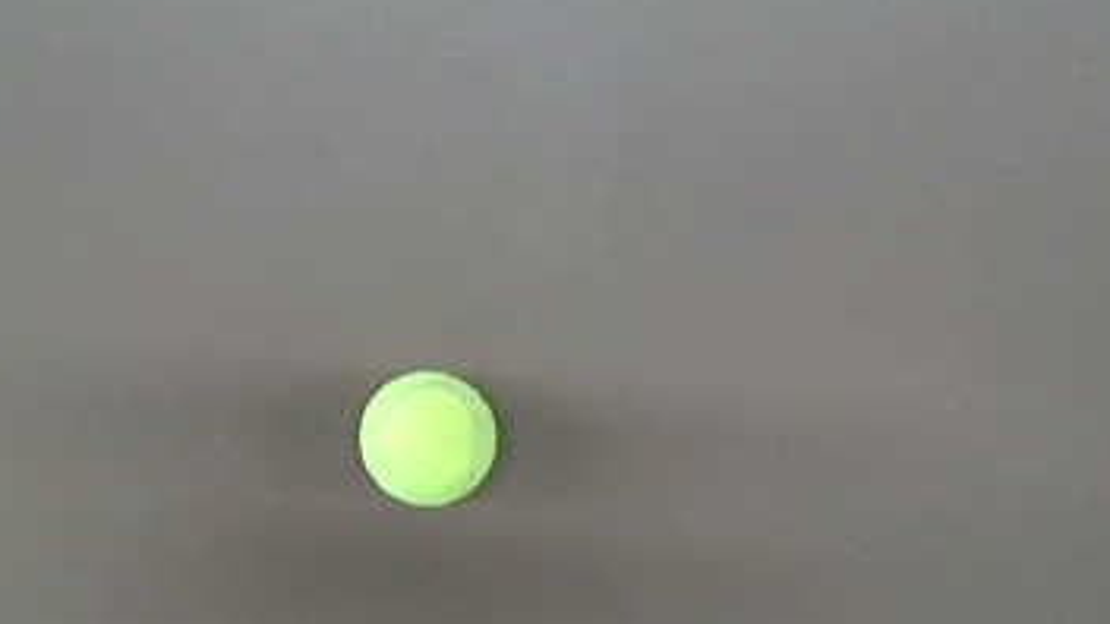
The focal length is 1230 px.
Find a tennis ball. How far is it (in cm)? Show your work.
Location: (424, 436)
Edges: (364, 406), (491, 470)
Span in the image = sqrt((491 - 364)**2 + (470 - 406)**2) = 142 px
Physical span ~ 6.8 cm
Distance from the camera = focal length * physical span / span in the image = 1230 * 6.8 / 142 = 58.9 cm
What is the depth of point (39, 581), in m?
0.643
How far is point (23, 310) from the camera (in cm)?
61.7
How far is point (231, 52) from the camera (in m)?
0.592
